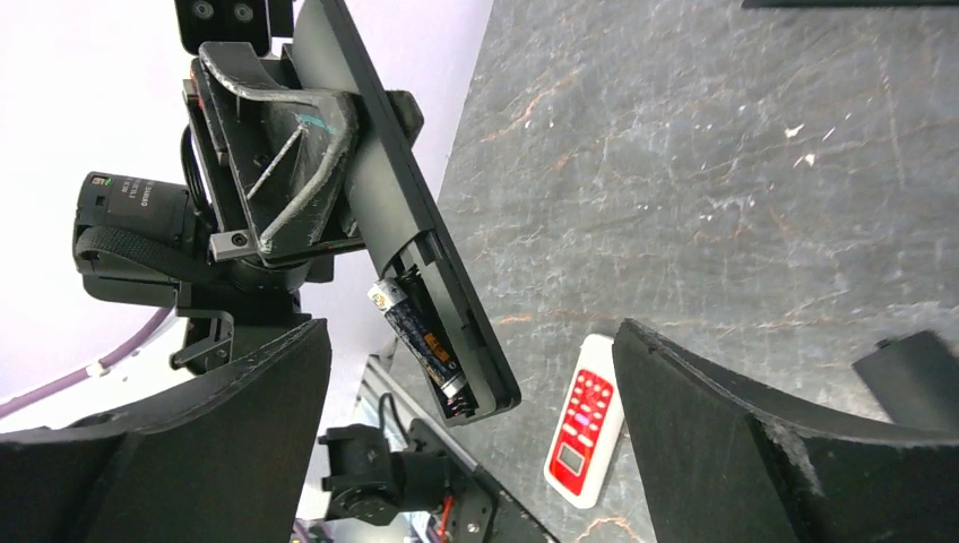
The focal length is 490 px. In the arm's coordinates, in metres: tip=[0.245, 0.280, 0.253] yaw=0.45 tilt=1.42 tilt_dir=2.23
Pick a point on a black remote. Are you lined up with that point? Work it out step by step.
Black remote: pixel (378, 170)
Where the gripper would land, going straight down: (471, 328)
Gap right in the image ≈ -0.001 m
Gap up in the image ≈ 0.045 m
Image right, in the arm's axes = (cos(yaw), sin(yaw)) = (cos(0.45), sin(0.45)) = (0.900, 0.435)
Image up, in the arm's axes = (-sin(yaw), cos(yaw)) = (-0.435, 0.900)
Move = gap right × image right + gap up × image up = -0.001 × (0.900, 0.435) + 0.045 × (-0.435, 0.900) = (-0.020, 0.040) m
New position = tip + move = (0.245, 0.280) + (-0.020, 0.040) = (0.225, 0.320) m
Length of the move = √((-0.020)² + 0.040²) = 0.045 m
Lined up (within 0.02 m)? 0.045 ≥ 0.02, so no
